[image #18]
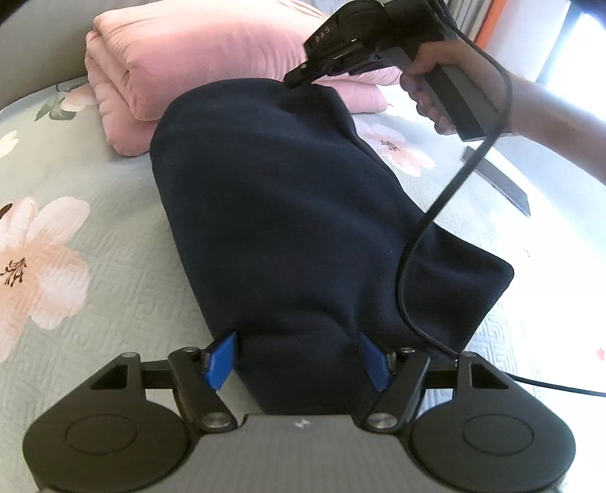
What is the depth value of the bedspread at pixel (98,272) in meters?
0.195 m
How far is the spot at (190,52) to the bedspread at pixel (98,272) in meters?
0.256 m
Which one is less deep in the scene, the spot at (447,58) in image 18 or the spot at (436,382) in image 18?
the spot at (436,382) in image 18
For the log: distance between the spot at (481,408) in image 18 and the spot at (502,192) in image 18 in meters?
0.656 m
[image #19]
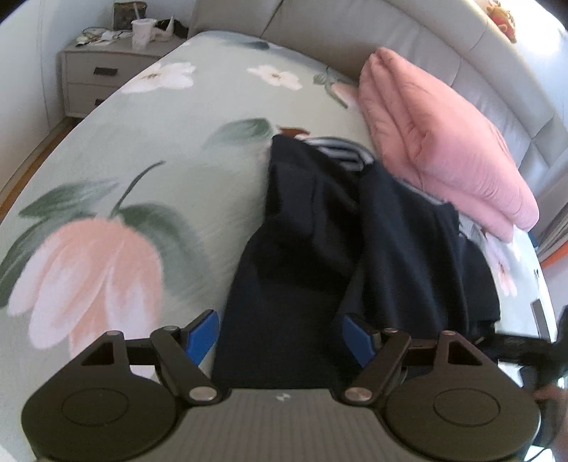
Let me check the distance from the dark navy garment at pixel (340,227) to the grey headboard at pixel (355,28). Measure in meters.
0.761 m
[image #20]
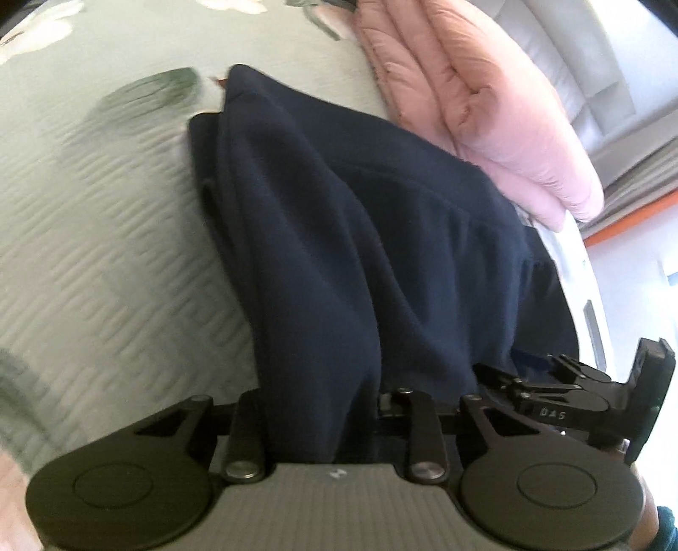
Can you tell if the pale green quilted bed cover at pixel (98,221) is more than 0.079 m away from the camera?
yes
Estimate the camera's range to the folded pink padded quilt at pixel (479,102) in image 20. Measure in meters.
0.286 m
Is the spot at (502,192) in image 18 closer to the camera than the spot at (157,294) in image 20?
no
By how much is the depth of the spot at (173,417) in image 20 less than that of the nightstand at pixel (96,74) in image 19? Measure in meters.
0.559 m
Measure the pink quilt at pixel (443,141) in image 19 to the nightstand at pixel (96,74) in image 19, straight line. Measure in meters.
1.125 m
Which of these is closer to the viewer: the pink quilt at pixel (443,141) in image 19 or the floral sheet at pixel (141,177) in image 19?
the floral sheet
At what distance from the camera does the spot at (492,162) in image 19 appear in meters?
0.447 m
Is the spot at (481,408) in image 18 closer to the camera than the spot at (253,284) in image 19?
yes
